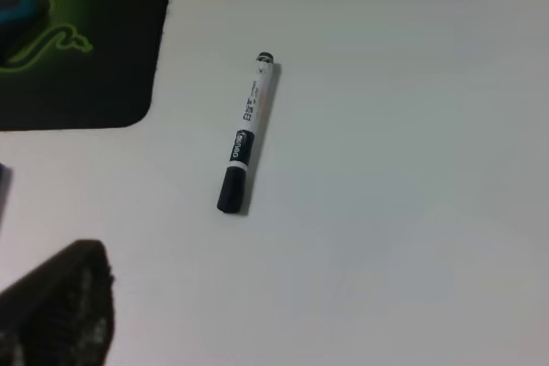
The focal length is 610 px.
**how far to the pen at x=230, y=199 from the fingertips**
The pen at x=230, y=199 is located 32.0 cm from the end effector's fingertips.

